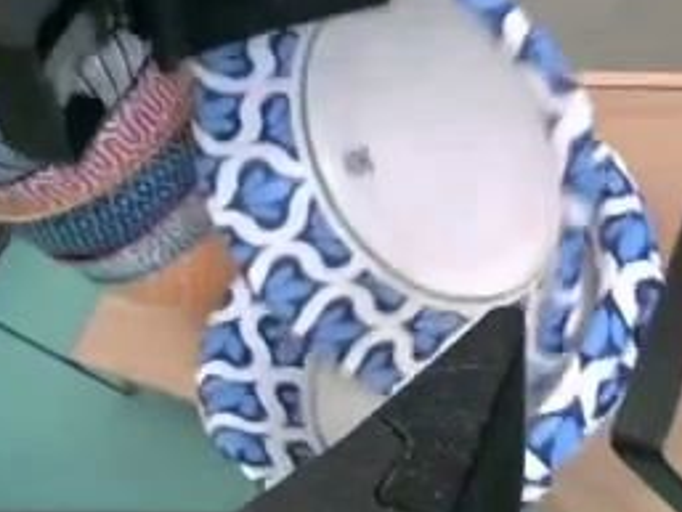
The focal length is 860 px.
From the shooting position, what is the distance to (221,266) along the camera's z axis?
440mm

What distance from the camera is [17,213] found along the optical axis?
405mm

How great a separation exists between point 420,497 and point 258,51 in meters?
0.277

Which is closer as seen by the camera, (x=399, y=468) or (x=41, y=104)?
(x=399, y=468)

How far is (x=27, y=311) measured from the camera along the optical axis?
2.263 ft

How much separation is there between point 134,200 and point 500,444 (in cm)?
34.0

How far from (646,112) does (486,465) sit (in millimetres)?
346

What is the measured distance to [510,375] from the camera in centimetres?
8.5

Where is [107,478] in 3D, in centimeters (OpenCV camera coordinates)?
(-12.7, 12.5, 53.7)

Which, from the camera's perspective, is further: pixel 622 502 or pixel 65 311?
pixel 65 311

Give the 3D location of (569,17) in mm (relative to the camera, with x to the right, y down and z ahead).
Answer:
(495, -523, 1808)

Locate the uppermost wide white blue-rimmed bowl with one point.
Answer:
(402,152)

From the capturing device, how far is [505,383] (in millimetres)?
82

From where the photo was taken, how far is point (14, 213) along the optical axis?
40.6 centimetres

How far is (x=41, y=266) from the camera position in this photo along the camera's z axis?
0.716 meters

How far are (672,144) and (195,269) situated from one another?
0.232m

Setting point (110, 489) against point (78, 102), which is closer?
point (78, 102)

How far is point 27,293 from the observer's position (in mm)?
705
